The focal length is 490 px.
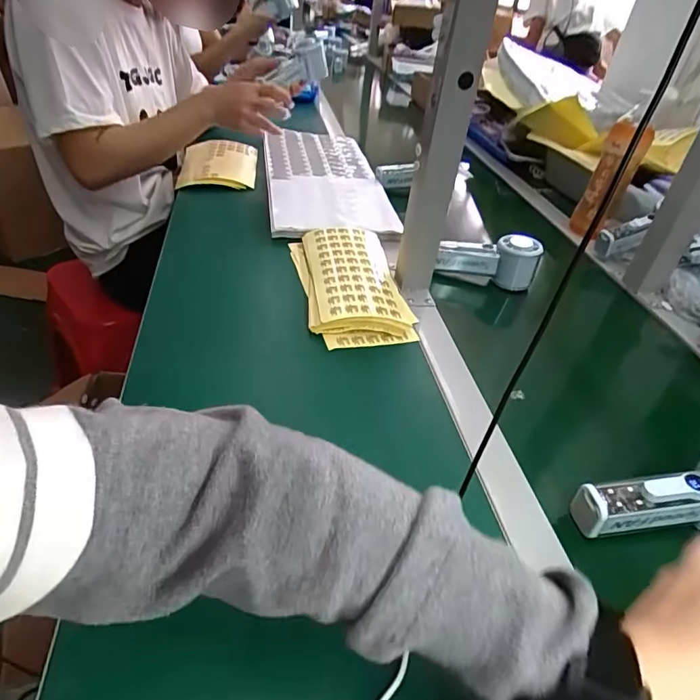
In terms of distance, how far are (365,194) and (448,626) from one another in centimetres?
77.2

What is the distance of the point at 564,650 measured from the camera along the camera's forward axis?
205 mm

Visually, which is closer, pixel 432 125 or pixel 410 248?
pixel 432 125

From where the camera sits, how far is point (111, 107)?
0.78m

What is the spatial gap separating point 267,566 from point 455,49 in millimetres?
428

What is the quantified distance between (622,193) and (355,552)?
752 millimetres

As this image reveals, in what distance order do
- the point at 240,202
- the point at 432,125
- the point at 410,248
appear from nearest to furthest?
the point at 432,125
the point at 410,248
the point at 240,202

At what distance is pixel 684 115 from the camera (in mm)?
907

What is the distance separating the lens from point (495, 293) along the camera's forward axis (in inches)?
26.79

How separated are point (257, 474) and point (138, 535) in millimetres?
53

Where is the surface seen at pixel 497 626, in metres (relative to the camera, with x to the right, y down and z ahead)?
(0.064, 0.119, 0.211)

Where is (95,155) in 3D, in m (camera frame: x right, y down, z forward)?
(-0.406, -0.310, 0.778)

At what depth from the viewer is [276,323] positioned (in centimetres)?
83.6

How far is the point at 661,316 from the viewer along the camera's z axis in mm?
649

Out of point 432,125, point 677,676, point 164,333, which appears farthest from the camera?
point 164,333

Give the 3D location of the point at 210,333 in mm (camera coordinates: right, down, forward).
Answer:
(-256, -30, 894)

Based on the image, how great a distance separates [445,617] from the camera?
0.21 m

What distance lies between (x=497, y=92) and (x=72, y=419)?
1.22m

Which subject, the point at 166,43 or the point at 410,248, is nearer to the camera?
the point at 410,248

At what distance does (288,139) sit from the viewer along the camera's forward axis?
3.523ft

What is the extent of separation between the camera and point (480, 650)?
21.4 centimetres

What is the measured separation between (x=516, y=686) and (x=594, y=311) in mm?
695
